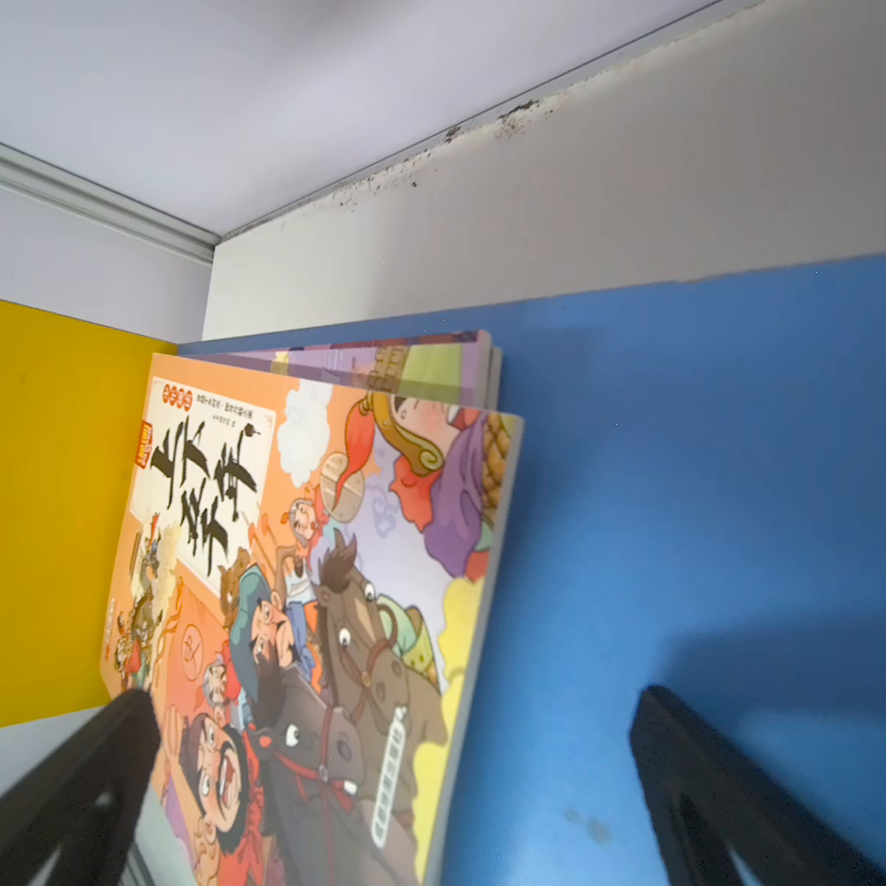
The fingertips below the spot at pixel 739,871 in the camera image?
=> no
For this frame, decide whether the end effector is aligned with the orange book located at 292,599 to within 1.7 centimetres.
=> no
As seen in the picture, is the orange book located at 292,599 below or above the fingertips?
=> above
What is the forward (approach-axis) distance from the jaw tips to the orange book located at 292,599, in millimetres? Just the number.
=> 53
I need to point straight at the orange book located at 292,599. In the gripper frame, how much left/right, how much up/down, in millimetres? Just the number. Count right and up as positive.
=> -30, -22
